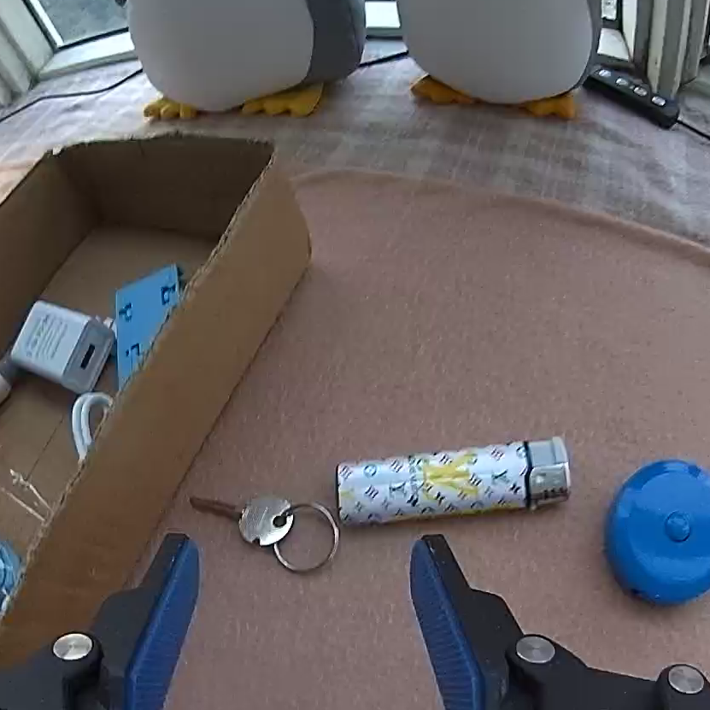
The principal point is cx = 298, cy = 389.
pos of the silver key relative to cam, x forward, y right, z up, in cm 19.4, -1.3, -4.0
Where is the patterned lighter located with respect to the camera? Answer as x, y, z in cm, with axes x forward, y right, z up. 16.8, 7.4, -2.2
Estimate the camera-relative 3D coordinates of the round blue tape measure. Units: cm. Axes: x forward, y right, z up. 14.2, 12.3, -3.8
